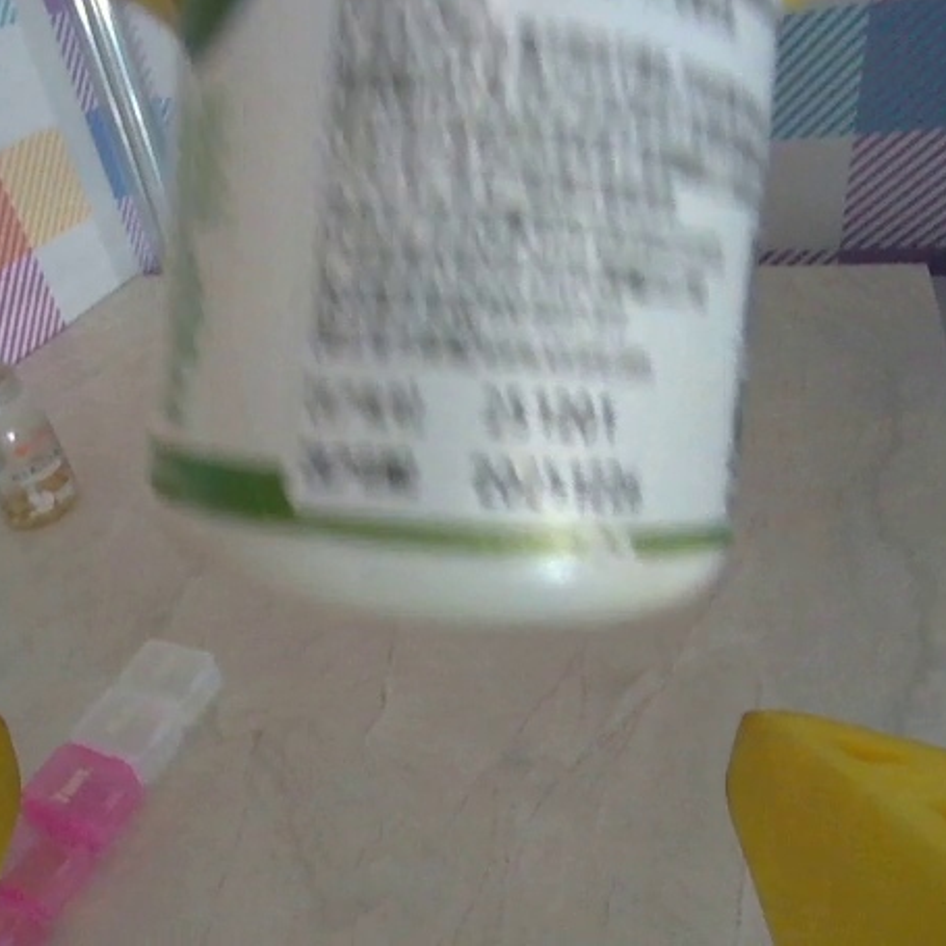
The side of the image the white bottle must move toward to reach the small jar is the left.
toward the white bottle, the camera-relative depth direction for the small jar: closer
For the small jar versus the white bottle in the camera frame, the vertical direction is down.
